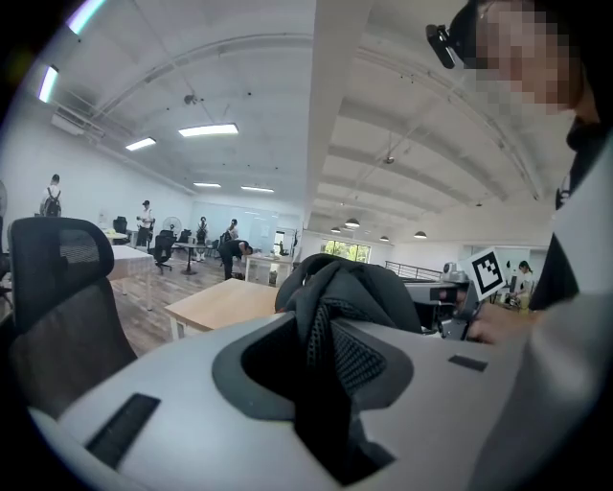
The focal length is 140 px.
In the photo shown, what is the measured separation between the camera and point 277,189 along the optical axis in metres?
5.680

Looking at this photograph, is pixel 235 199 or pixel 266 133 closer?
pixel 266 133

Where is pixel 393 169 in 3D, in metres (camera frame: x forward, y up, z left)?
(3.472, 2.132, -2.340)

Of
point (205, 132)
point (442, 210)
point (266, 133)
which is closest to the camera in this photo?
point (205, 132)

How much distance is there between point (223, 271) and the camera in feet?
12.778

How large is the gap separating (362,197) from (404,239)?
2.884 m

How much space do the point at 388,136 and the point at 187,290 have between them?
513.8cm

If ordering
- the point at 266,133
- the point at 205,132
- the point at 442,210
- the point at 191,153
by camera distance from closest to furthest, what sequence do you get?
the point at 205,132
the point at 266,133
the point at 191,153
the point at 442,210

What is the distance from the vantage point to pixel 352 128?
8.240 ft

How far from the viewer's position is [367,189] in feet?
16.080

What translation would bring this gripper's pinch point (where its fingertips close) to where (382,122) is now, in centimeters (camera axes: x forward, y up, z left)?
(186.4, 226.6, -130.0)

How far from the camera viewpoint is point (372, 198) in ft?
17.975

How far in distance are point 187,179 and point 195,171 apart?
570mm

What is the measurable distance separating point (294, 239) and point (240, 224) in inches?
90.13

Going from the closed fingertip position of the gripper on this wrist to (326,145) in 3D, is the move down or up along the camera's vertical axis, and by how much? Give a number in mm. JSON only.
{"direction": "up", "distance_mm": 1003}

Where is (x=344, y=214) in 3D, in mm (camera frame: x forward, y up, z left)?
(6220, 1353, -1518)

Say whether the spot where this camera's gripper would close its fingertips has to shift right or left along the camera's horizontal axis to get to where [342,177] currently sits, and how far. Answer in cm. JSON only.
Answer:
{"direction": "right", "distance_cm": 114.2}

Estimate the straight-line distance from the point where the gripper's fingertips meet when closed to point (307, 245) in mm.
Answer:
6086

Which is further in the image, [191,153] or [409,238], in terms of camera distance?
[409,238]

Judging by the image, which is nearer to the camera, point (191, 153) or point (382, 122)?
point (382, 122)

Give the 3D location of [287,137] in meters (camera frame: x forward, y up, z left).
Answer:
(3.060, 2.643, 0.545)

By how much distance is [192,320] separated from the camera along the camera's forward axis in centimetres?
54.5

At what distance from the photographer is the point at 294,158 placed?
13.137 feet

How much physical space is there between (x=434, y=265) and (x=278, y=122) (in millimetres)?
7312

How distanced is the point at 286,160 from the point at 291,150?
2.053 ft

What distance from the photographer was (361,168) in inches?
154.74

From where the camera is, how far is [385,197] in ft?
16.332
